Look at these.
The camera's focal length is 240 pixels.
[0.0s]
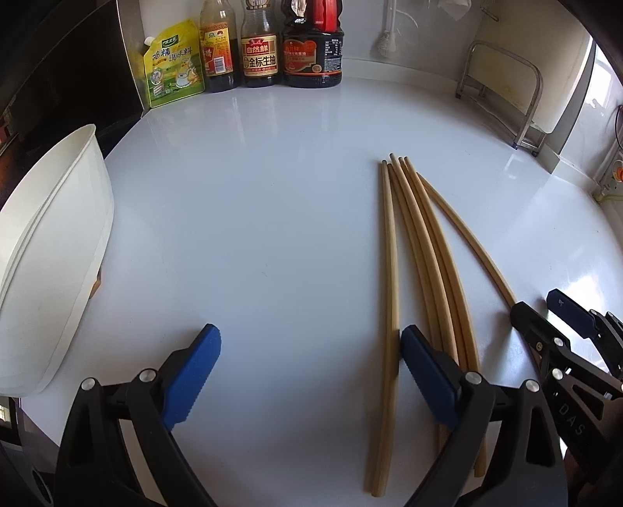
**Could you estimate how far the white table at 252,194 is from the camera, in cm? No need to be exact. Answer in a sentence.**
The white table at 252,194 sits about 17 centimetres away.

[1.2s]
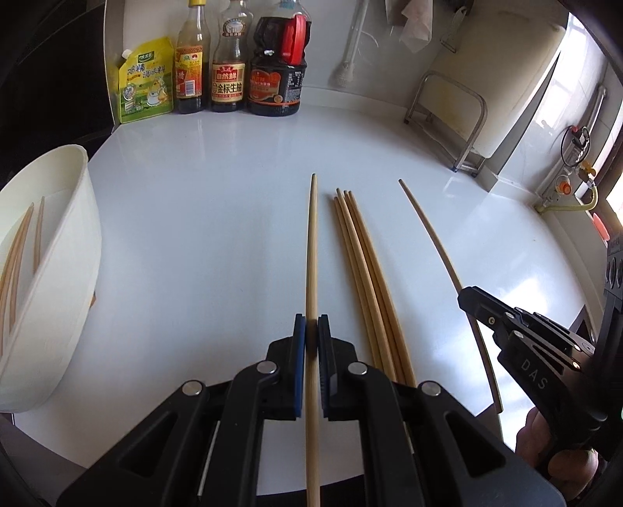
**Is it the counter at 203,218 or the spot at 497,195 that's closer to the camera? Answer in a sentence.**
The counter at 203,218 is closer to the camera.

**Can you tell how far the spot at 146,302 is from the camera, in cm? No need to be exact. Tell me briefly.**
15 centimetres or so.

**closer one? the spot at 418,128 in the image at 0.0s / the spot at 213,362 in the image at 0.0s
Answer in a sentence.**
The spot at 213,362 in the image at 0.0s is in front.

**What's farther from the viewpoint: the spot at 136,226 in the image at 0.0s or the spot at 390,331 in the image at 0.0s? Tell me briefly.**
Probably the spot at 136,226 in the image at 0.0s.

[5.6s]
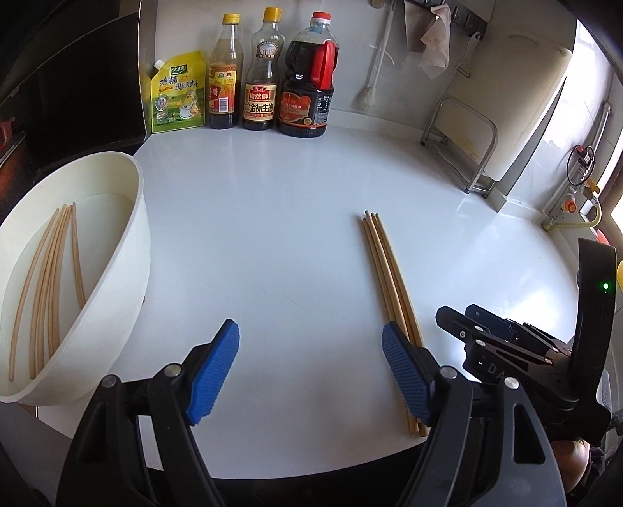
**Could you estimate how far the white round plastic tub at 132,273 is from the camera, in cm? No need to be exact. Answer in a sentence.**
The depth is 14 centimetres.

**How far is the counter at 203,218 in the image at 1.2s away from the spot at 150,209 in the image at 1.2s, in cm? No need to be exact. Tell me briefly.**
About 7 centimetres, straight-line.

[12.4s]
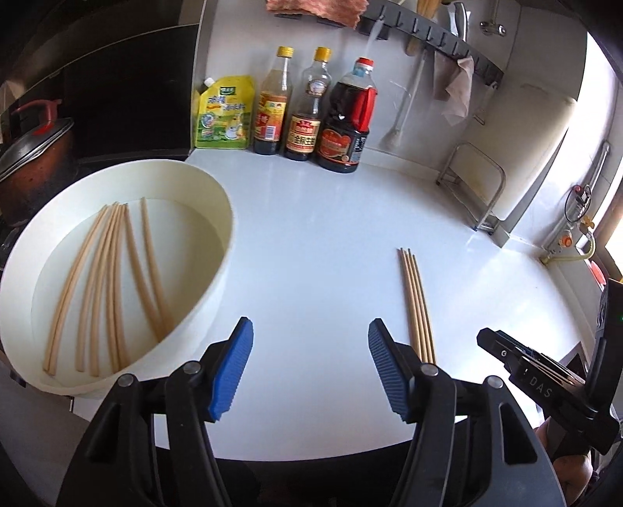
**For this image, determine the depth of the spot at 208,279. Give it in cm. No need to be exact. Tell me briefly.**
21 centimetres or so.

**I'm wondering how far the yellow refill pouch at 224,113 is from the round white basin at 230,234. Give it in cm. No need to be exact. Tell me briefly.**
Somewhere around 42 centimetres.

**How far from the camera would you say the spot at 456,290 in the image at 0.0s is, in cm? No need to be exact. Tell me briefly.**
Around 12 centimetres.

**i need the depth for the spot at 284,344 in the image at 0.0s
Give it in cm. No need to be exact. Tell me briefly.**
Approximately 12 centimetres.

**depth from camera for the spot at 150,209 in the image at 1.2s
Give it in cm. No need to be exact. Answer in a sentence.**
That's 20 centimetres.

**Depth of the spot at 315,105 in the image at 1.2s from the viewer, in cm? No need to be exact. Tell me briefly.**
Around 44 centimetres.

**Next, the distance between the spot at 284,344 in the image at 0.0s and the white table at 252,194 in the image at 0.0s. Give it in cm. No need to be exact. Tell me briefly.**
11 centimetres or so.

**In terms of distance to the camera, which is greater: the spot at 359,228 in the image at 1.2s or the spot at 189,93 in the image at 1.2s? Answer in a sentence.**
The spot at 189,93 in the image at 1.2s sits farther back.

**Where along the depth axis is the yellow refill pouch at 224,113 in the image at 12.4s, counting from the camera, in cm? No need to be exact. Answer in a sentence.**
It's roughly 43 centimetres from the lens.

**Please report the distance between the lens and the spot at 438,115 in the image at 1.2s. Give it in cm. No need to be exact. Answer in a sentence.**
That's 40 centimetres.

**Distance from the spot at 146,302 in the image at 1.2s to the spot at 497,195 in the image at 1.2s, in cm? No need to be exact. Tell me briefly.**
About 61 centimetres apart.

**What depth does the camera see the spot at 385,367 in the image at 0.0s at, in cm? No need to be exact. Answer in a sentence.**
That's 11 centimetres.

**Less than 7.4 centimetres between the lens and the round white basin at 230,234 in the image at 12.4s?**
no

